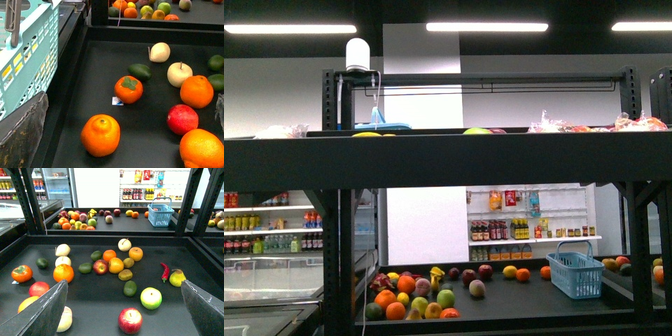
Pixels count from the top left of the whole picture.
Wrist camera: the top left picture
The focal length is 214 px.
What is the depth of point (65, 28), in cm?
76.0
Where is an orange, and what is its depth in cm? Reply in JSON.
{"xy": [203, 152], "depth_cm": 43.3}
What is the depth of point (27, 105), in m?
0.086
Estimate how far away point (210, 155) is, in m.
0.428
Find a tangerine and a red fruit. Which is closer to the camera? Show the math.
Tangerine: pixel (101, 135), depth ≈ 46.5 cm
Red fruit: pixel (182, 119), depth ≈ 52.3 cm
Compare the depths: 46.5 < 52.3
Closer: tangerine
